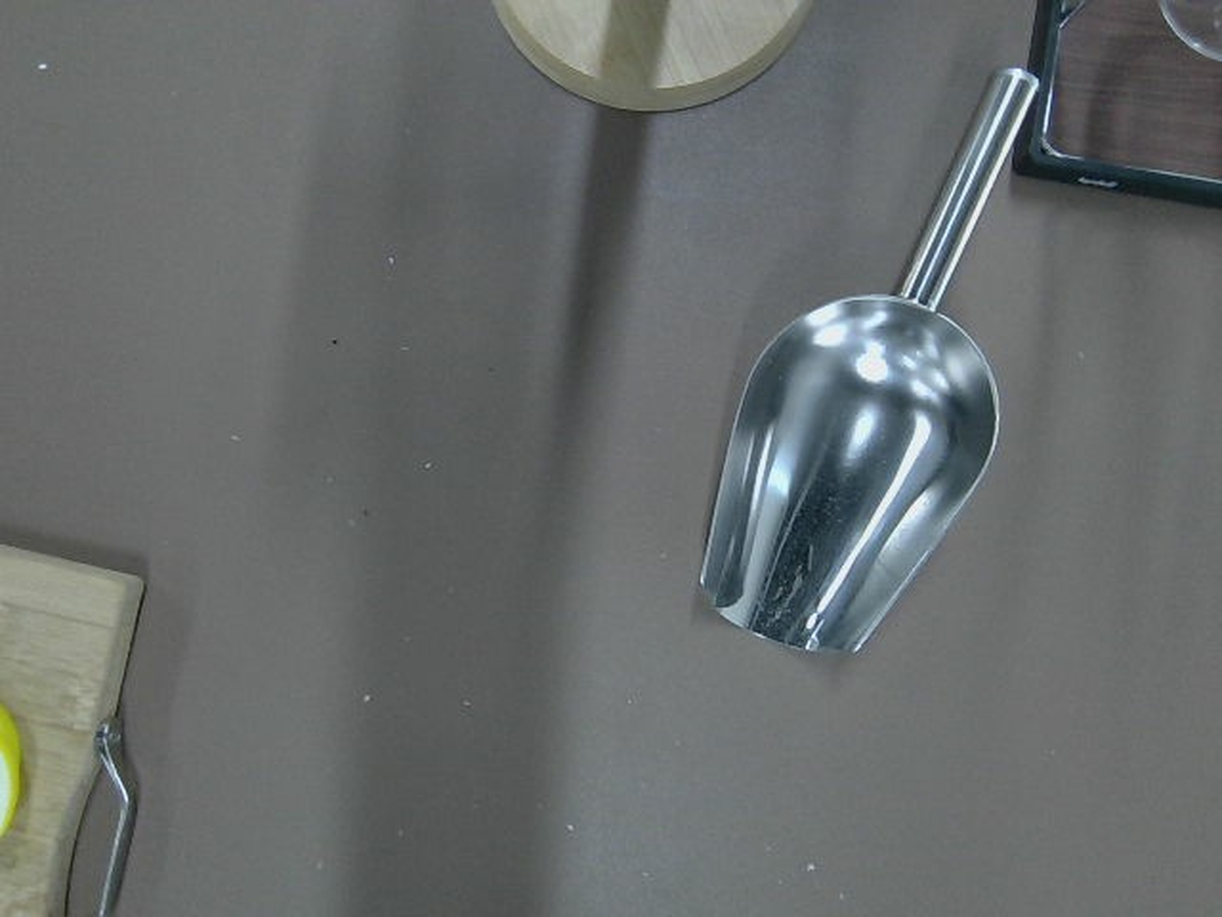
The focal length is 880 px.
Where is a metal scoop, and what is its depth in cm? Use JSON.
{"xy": [848, 488], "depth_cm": 35.5}
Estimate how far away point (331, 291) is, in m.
0.390
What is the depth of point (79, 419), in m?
0.390
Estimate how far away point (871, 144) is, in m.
0.389
